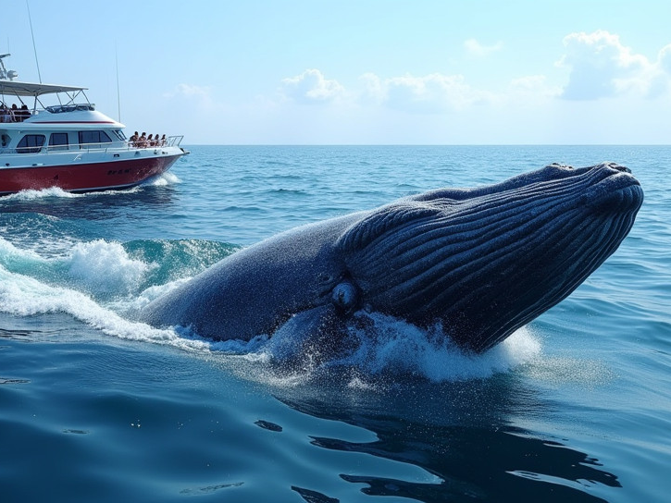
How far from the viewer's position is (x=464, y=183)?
40355mm

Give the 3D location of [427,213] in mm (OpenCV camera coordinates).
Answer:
(735, -309, 5756)

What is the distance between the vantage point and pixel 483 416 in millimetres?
5634

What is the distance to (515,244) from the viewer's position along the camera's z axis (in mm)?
5183

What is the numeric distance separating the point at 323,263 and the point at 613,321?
586 centimetres

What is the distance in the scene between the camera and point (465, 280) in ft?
18.0

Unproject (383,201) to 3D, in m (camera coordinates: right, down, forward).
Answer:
(1.96, -2.06, 29.22)

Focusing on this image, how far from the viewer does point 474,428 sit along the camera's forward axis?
5375 millimetres

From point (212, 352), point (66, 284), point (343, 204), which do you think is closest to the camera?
point (212, 352)

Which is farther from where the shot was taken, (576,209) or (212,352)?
(212,352)

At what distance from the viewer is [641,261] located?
15664 millimetres

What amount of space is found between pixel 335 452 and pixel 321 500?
28.1 inches

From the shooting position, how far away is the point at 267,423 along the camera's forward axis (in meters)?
5.39

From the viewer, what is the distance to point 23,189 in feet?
113

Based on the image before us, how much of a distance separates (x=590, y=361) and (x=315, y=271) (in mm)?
3571

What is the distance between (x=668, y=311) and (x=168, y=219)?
1871 centimetres

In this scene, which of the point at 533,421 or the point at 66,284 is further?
the point at 66,284

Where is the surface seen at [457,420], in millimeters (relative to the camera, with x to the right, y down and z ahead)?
(937, 1298, 5511)

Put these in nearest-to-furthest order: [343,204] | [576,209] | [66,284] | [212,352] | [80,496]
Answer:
[80,496] < [576,209] < [212,352] < [66,284] < [343,204]

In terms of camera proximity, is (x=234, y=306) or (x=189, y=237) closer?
(x=234, y=306)

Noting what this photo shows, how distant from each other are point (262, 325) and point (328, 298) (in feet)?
2.68

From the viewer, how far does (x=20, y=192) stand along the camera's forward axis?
3405 centimetres

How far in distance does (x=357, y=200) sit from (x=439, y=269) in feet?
80.4
